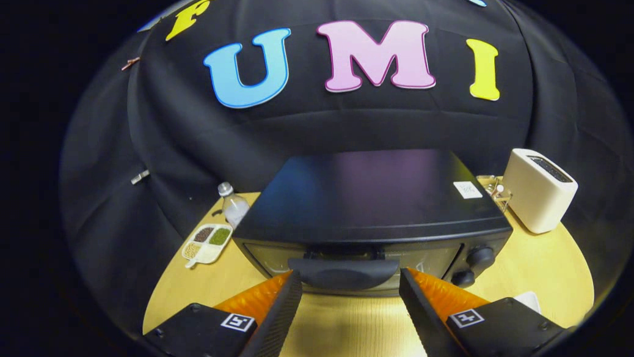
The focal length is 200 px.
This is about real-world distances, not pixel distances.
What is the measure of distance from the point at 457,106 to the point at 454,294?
2.466ft

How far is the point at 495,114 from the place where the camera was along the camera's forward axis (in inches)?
20.78

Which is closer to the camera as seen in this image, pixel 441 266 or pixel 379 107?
pixel 441 266

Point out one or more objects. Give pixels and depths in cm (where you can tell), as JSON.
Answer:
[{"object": "cream slot toaster", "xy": [539, 190]}, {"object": "black box-shaped toaster oven", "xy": [372, 203], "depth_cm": 20.5}, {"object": "clear plastic bottle", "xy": [233, 205]}, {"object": "pale wooden table", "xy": [348, 350]}]

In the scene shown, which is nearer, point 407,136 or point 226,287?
point 226,287

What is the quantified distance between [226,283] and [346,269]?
0.341 metres

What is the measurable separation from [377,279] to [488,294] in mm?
253

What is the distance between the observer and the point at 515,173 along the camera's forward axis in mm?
324

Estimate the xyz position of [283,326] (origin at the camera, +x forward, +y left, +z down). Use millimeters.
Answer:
(83, 24, 95)

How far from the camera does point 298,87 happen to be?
623 millimetres

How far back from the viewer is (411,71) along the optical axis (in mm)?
532

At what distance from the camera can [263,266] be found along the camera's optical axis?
0.737 ft

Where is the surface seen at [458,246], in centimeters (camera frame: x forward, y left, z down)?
(14.4, -13.2, 7.3)

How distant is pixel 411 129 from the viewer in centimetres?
63.7

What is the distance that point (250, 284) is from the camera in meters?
0.325

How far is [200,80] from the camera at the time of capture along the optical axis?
0.620 m

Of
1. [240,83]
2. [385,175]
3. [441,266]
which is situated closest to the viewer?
[441,266]

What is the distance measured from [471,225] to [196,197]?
1.012 meters
